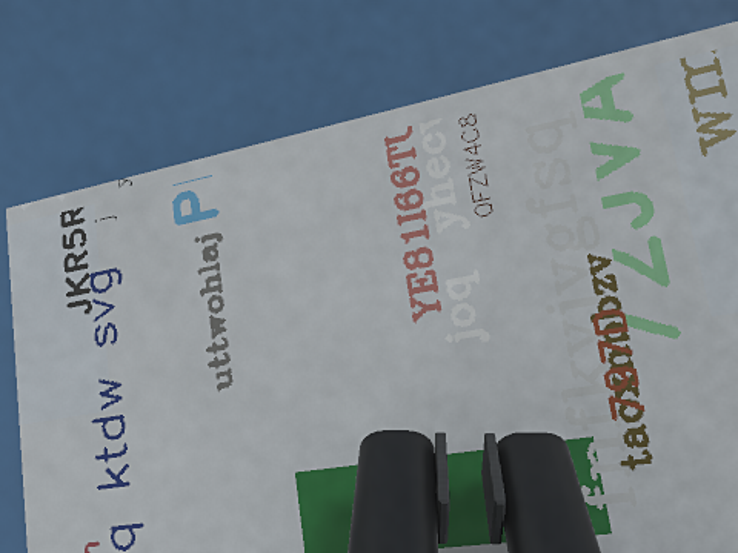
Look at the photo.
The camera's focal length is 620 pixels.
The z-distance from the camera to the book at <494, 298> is 0.13 meters.
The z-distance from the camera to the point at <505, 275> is 0.13 meters.
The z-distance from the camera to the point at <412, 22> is 0.15 meters.
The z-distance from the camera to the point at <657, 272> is 0.12 meters.
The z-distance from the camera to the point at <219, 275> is 0.15 meters.
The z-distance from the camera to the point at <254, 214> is 0.15 meters.
